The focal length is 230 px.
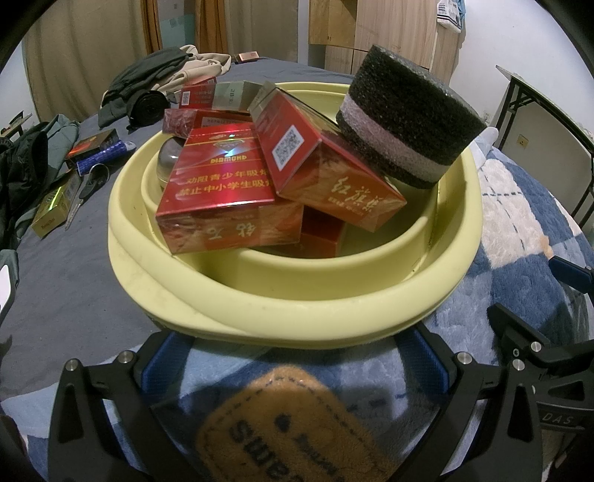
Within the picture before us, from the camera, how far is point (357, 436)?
7.1 cm

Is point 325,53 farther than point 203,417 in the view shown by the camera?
Yes

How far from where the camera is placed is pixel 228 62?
397 millimetres

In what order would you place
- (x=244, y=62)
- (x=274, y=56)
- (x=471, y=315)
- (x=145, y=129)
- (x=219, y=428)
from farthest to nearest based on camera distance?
(x=274, y=56)
(x=244, y=62)
(x=145, y=129)
(x=471, y=315)
(x=219, y=428)

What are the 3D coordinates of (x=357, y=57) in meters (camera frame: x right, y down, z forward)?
(0.500, -1.474, 1.292)

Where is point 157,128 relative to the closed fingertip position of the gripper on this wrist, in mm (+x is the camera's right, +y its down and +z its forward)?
(-181, -191, 107)

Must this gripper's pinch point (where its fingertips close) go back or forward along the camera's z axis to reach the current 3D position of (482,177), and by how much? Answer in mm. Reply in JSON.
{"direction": "forward", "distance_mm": 41}

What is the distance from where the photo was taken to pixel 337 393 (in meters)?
0.083

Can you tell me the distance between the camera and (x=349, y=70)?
1425 millimetres

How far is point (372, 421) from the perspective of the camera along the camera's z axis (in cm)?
7.4

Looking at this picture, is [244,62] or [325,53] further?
[325,53]

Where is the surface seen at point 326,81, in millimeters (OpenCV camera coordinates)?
(57, -288, 323)

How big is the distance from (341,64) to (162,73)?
1.780 meters

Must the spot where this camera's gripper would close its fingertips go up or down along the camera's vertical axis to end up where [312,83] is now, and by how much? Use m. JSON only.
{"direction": "up", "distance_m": 0.211}

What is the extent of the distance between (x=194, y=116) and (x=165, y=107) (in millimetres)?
214

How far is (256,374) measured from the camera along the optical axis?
0.084m

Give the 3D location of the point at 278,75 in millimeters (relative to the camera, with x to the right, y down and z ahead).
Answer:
(-28, -323, 346)

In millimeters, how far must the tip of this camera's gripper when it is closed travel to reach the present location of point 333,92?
210

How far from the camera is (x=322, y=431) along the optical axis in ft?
0.239

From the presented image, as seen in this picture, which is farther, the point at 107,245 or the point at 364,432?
the point at 107,245

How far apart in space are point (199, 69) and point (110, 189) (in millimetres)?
324

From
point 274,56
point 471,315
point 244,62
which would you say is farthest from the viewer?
point 274,56

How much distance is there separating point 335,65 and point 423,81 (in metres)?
2.100

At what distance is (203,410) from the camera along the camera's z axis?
7.5 cm

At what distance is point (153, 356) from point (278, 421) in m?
0.057

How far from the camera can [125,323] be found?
0.097 m
